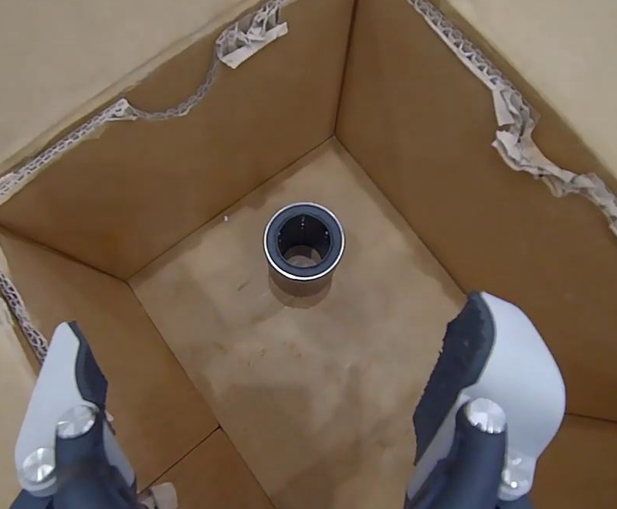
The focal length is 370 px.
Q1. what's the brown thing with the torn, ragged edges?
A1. it's an open cardboard box.

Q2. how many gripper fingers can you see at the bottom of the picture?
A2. two fingers

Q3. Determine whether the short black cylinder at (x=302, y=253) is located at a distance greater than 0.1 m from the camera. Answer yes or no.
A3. yes

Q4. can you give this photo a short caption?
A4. gripper above a round, hollow part in a box

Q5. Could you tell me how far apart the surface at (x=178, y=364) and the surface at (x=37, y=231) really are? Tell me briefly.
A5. 0.136 m

